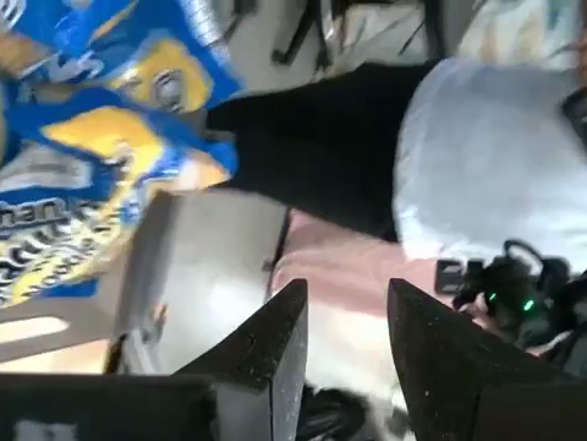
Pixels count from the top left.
pixel 340,252 distance to camera - 200.5 centimeters
depth to pixel 333,98 - 84.3 centimeters
camera-to-pixel 513,218 distance - 60.9 centimeters
pixel 339,315 camera depth - 200.3 centimeters
pixel 126,279 to pixel 340,252 straight line - 173.7 centimeters
pixel 119,169 depth (from camera) - 17.6 centimeters
pixel 148,332 depth from viewpoint - 33.2 centimeters
